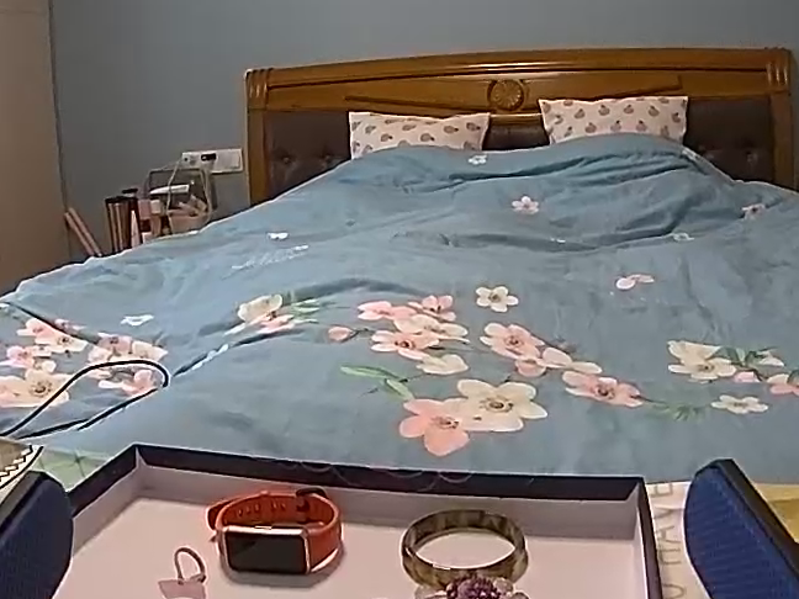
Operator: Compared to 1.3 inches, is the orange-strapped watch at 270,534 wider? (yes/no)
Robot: Yes.
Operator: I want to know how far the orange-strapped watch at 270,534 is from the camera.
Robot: 13.7 inches or so.
